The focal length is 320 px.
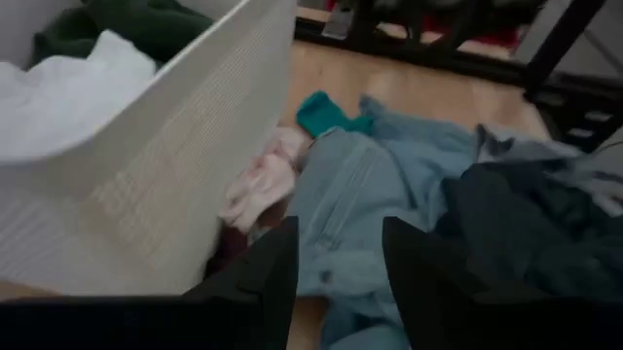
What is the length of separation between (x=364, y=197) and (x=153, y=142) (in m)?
0.21

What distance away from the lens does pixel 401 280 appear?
0.09m

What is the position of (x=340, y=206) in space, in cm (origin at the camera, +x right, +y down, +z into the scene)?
(2.4, 2.7, 29.4)

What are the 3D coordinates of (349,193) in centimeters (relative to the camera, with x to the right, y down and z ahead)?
(3.5, 1.5, 30.7)

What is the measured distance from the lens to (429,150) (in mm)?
385

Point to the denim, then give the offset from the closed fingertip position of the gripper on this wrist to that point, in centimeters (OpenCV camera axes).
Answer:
(349,194), offset (2.5, -0.3, 19.6)

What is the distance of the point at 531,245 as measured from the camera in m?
0.23

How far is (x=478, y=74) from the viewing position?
652mm

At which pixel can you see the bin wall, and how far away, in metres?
(165,185), 0.177 metres

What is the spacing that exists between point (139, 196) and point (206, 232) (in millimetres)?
110

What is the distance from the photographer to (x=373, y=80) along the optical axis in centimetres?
59.4

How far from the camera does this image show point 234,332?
0.04 m

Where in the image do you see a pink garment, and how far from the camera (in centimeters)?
(258, 185), 31.3 centimeters

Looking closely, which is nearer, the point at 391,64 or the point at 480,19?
the point at 480,19

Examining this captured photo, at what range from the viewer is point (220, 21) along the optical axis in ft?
0.61

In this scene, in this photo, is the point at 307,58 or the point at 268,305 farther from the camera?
the point at 307,58

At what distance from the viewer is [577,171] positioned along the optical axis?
16.36 inches

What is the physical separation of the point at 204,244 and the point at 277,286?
0.21 metres

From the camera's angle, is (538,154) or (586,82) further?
(586,82)

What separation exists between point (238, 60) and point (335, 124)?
26.2 centimetres
